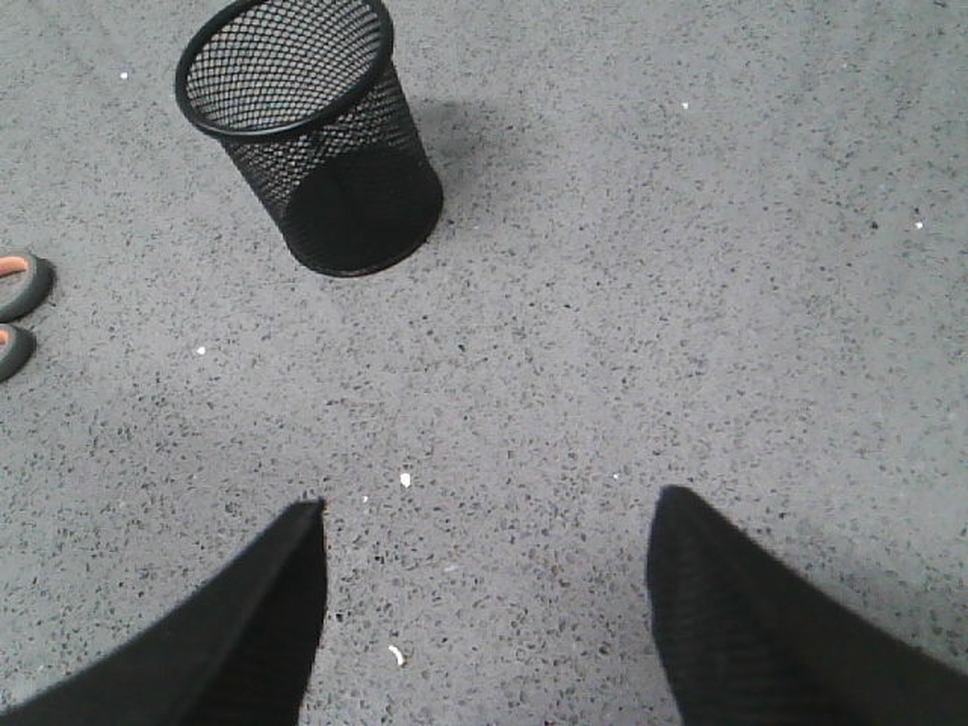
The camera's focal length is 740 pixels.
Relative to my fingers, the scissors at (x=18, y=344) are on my left.
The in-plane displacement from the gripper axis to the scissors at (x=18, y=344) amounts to 22 centimeters to the left and 5 centimeters down.
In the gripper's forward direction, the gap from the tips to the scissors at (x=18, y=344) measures 24 centimeters.
